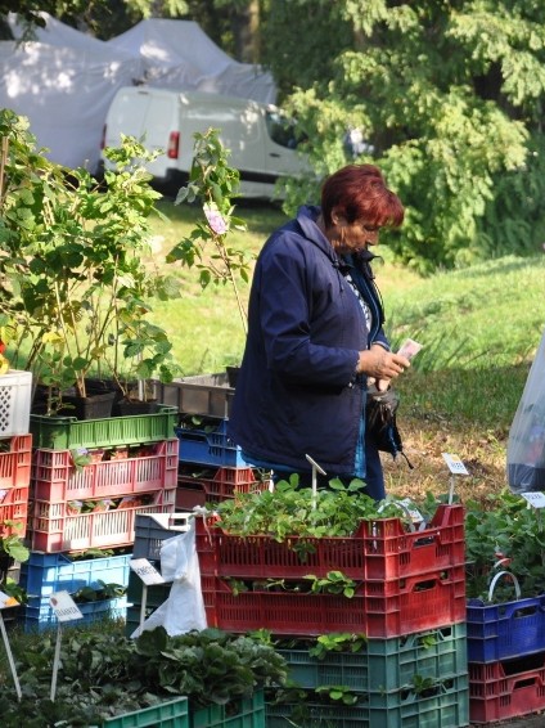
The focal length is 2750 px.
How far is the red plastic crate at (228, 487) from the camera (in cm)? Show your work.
Opposite edges: (177, 485), (269, 481)
True span ~ 37.9 cm
Span in the image = sqrt((269 - 177)**2 + (485 - 481)**2) = 92 px
Distance = focal length * true span / span in the image = 2750 * 37.9 / 92 = 1132.9 cm
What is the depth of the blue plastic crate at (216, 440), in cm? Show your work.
Opposite edges: (179, 459), (248, 464)
True span ~ 28.6 cm
Span in the image = sqrt((248 - 179)**2 + (464 - 459)**2) = 69 px
Distance = focal length * true span / span in the image = 2750 * 28.6 / 69 = 1139.9 cm
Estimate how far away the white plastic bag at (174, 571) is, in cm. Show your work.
Opposite edges: (191, 518), (204, 630)
True span ~ 33.0 cm
Span in the image = sqrt((204 - 191)**2 + (630 - 518)**2) = 113 px
Distance = focal length * true span / span in the image = 2750 * 33.0 / 113 = 803.1 cm
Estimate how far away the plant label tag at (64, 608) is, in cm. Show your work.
Opposite edges: (57, 591), (71, 621)
True span ~ 7.9 cm
Span in the image = sqrt((71 - 57)**2 + (621 - 591)**2) = 33 px
Distance = focal length * true span / span in the image = 2750 * 7.9 / 33 = 658.3 cm
